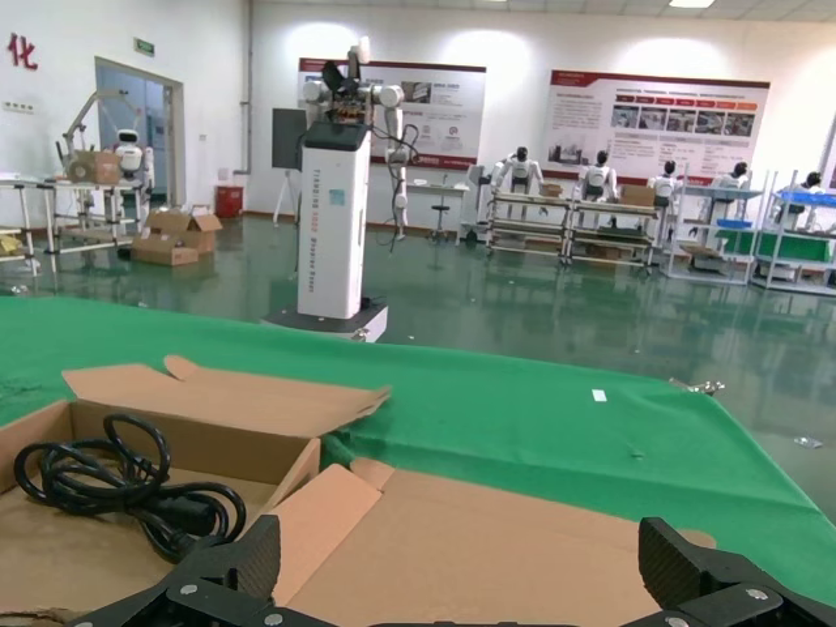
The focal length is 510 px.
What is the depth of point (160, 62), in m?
5.701
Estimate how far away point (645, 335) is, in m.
3.722
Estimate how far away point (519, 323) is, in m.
3.768
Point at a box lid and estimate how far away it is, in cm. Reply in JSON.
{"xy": [204, 395], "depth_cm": 59.6}
